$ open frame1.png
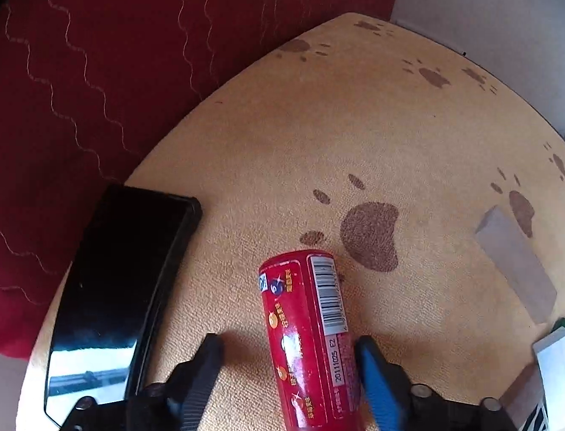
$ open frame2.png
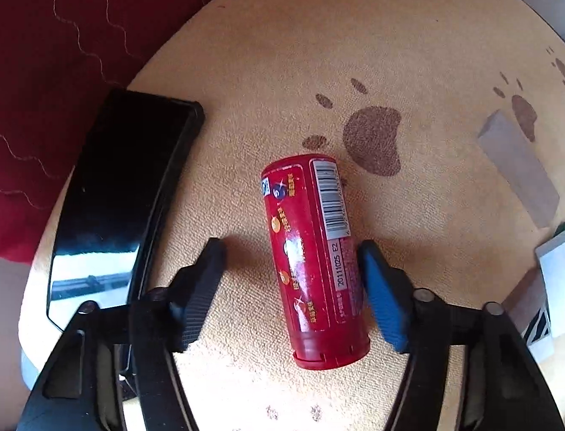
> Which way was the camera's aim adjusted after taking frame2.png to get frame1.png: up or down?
up
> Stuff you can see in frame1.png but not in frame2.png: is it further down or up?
up
